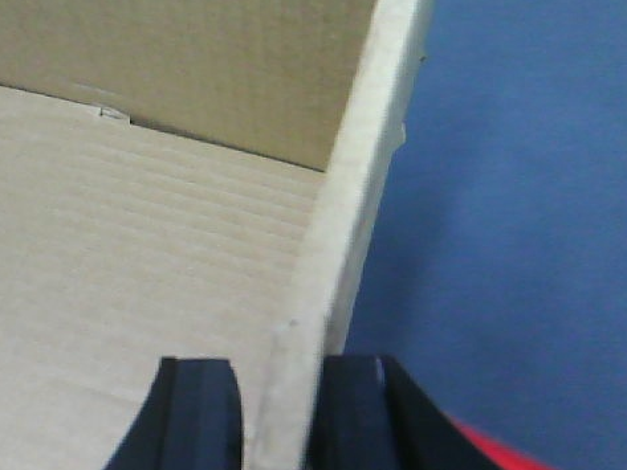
Point column 70, row 8 lies at roughly 26.7 cm from the camera.
Depth comparison of point column 614, row 282 and point column 359, row 70: the farther is point column 614, row 282.
The range from the camera to point column 24, row 317 is 29.0 cm.
Point column 363, row 36 lies at roughly 22.1 cm from the camera.
Ranking point column 357, row 113 and point column 481, row 274 by depth, the farther comes out as point column 481, row 274.
A string stretched from point column 70, row 8 to point column 363, row 36 would measure 12.9 cm.
